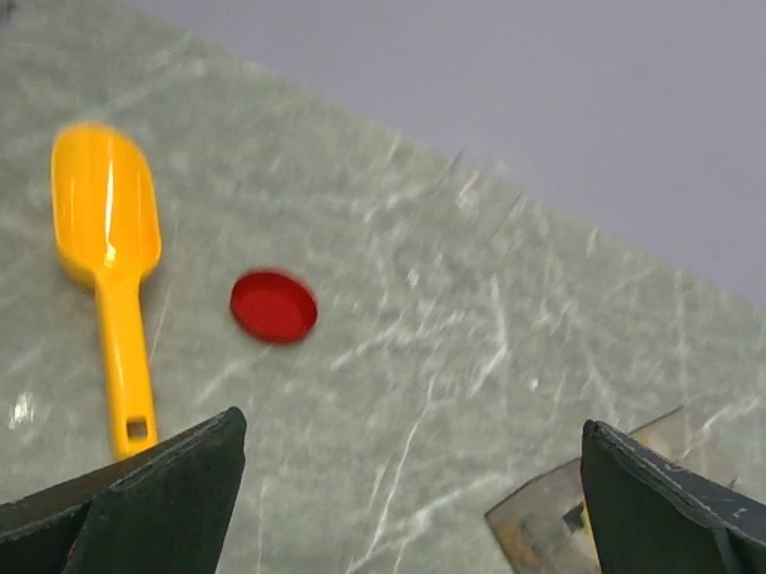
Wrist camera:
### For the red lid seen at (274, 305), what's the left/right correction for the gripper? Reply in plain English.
In the left-right direction, the red lid seen at (274, 305) is displaced from the claw by 12.0 cm left.

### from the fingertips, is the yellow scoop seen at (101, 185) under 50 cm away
yes

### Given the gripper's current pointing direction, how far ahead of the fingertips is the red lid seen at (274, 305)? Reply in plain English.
The axial distance from the jaws to the red lid seen at (274, 305) is 23.3 cm.

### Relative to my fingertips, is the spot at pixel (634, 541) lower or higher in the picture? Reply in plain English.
In the picture, the spot at pixel (634, 541) appears lower than the fingertips.

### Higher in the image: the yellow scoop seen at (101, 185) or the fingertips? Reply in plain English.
The yellow scoop seen at (101, 185) is higher in the image.

